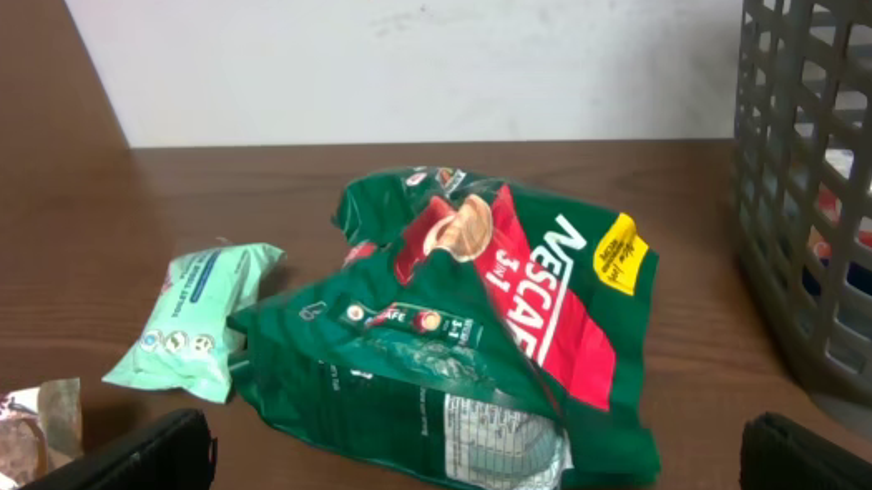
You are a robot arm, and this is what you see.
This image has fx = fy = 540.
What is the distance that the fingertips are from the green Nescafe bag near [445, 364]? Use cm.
Distance is 13.9 centimetres.
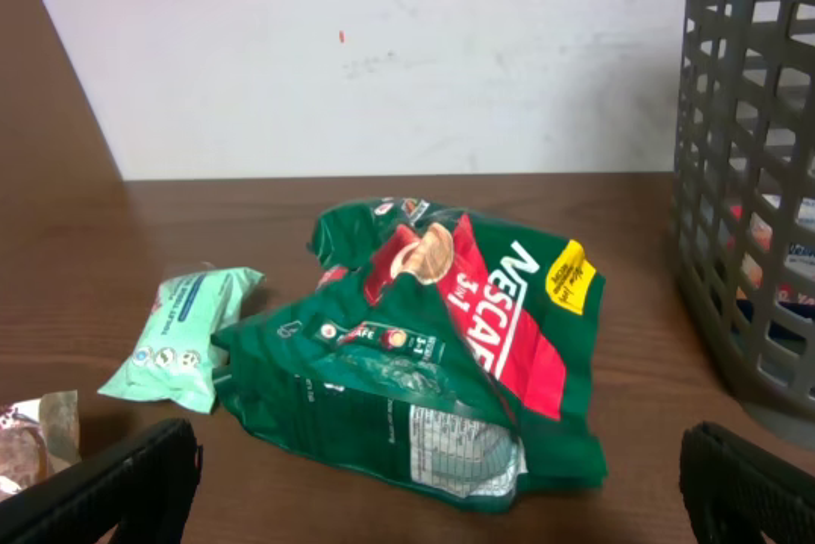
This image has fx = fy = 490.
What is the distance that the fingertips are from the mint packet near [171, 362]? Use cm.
Distance is 29.3 centimetres.
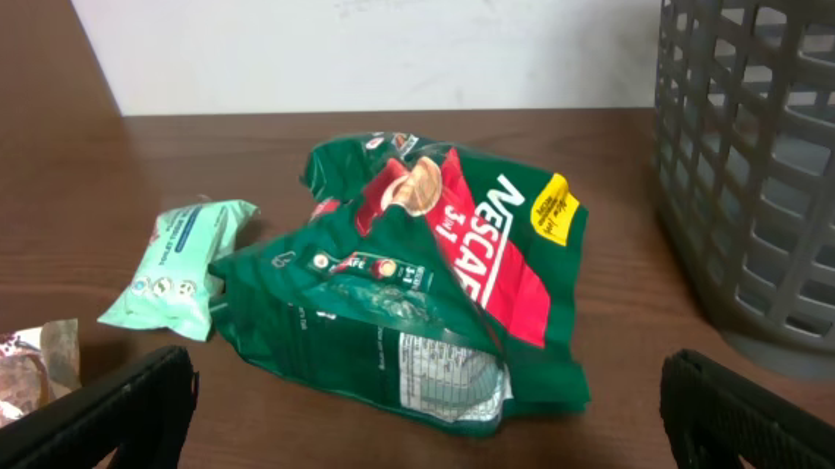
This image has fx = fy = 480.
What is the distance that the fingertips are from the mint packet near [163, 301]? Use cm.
Distance is 29.5 centimetres.
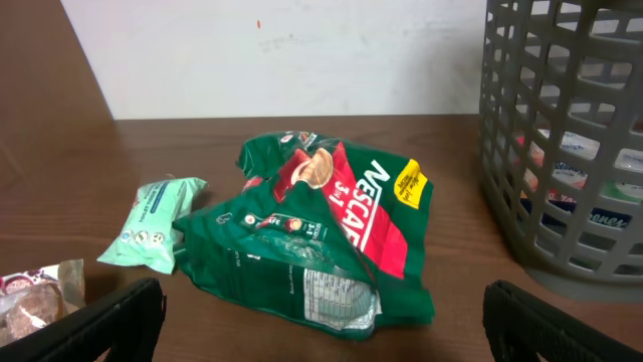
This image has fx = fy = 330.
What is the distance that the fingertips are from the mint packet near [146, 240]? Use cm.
Distance is 29.3 centimetres.
